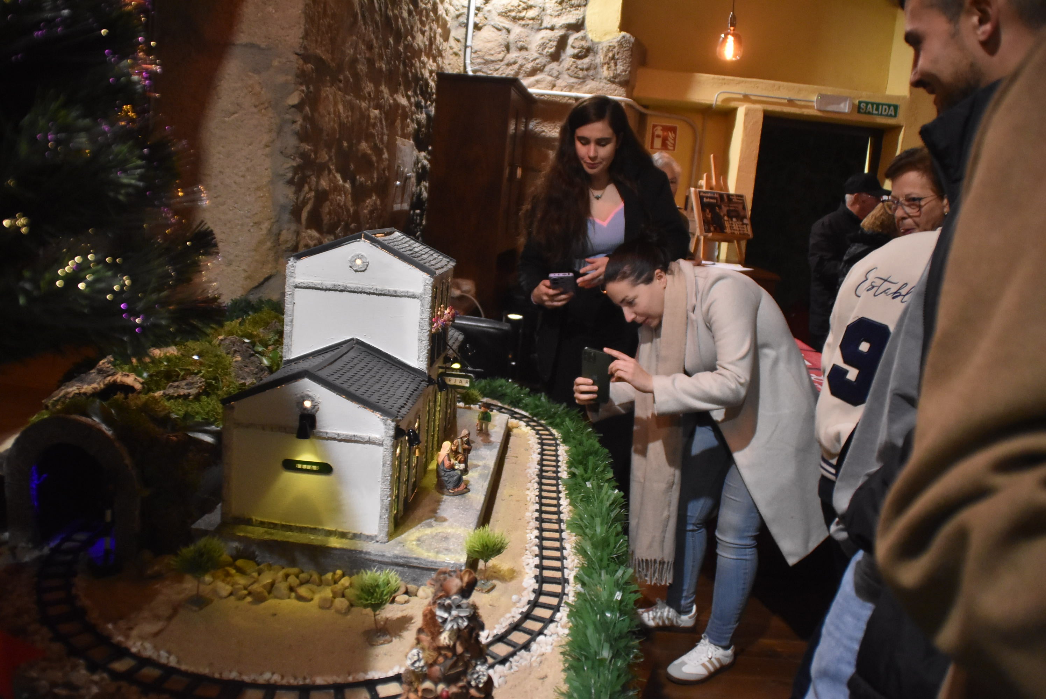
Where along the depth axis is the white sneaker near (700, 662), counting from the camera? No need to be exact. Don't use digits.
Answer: two hundred sixty-five centimetres
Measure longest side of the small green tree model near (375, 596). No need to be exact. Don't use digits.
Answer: fifteen centimetres
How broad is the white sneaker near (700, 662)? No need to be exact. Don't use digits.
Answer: ten centimetres
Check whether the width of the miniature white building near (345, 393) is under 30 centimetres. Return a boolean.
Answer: false
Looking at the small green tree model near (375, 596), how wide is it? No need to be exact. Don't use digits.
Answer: nine centimetres
